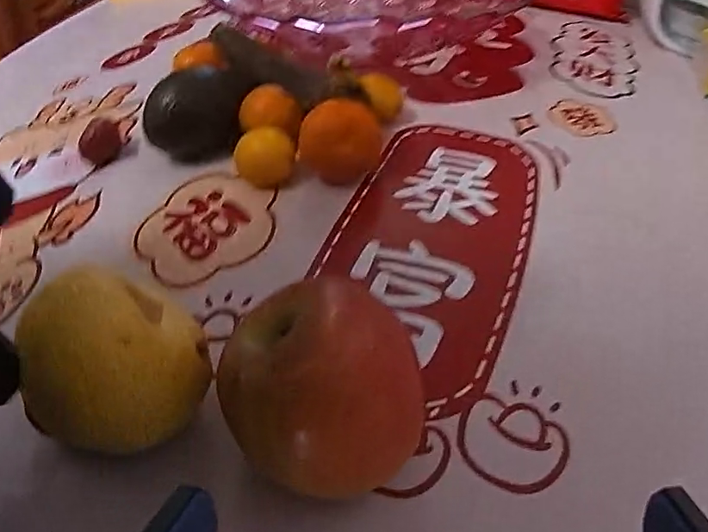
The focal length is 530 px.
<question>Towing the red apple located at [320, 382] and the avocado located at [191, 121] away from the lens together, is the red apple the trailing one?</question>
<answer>Yes.</answer>
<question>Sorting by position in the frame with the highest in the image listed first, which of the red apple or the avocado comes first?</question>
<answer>The avocado.</answer>
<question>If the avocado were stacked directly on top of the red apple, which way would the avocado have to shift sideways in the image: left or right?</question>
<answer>Right.</answer>
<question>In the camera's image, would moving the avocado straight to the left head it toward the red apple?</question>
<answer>No.</answer>
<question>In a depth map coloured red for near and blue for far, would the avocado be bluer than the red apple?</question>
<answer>Yes.</answer>
